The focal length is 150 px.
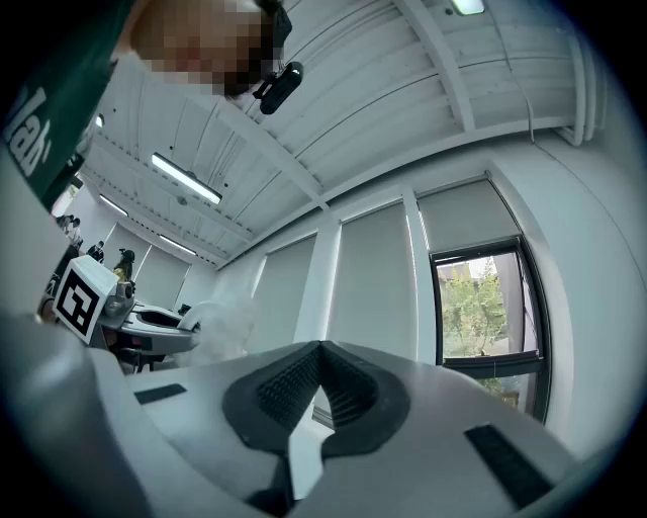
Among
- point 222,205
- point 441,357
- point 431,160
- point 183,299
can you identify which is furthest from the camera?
point 183,299

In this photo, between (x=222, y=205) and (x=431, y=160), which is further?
(x=222, y=205)

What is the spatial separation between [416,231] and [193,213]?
3.718m

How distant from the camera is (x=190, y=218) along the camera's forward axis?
2.612 metres

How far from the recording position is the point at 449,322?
804mm

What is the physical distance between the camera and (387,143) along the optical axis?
115.8 cm

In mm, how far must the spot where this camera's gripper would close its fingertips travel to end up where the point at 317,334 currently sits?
1245

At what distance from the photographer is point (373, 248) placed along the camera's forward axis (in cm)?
134.4

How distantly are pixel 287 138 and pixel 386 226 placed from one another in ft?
4.287

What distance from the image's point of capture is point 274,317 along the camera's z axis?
72.09 inches

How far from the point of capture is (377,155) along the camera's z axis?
50.67 inches

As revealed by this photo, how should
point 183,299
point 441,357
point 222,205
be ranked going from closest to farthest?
point 441,357 < point 222,205 < point 183,299

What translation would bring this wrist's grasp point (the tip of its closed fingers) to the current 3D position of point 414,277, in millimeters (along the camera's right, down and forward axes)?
(649, 58, 883)

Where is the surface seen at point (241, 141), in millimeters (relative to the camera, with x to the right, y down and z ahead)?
(-908, -1318, 1289)

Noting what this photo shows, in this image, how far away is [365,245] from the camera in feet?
4.659

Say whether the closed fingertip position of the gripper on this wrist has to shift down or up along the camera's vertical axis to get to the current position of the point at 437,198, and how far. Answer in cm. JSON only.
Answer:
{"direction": "up", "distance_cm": 61.7}

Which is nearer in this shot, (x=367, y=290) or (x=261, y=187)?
(x=367, y=290)

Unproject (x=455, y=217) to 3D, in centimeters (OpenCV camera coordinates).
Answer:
(103.2, -35.5, 96.3)

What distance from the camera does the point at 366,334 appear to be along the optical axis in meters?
1.038

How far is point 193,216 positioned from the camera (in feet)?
8.346

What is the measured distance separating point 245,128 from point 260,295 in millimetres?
2176

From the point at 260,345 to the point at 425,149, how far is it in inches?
109.04

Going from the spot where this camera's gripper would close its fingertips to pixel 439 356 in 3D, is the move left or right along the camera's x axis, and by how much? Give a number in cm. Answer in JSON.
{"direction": "right", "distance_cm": 69.7}

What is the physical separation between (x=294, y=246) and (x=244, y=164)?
4.285 feet

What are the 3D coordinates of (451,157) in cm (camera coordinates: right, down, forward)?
(111.2, -91.8, 95.2)

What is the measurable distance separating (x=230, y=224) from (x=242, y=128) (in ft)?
6.379

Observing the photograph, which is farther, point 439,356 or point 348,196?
point 348,196
